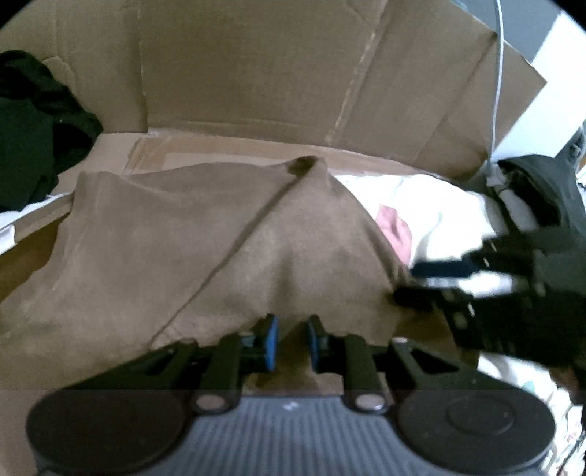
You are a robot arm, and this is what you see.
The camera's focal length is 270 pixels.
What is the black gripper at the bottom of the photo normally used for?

Grasping and picking up things

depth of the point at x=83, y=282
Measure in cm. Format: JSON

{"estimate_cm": 11.8}

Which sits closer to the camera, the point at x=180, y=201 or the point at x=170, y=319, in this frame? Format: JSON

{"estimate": "point at x=170, y=319"}

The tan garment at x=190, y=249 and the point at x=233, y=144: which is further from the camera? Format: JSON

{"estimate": "point at x=233, y=144"}

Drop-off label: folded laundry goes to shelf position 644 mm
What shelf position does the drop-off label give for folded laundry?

The label gives a shelf position of 644 mm.

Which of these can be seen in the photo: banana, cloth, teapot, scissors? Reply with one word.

Cloth

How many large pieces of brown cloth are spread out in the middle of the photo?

Just one

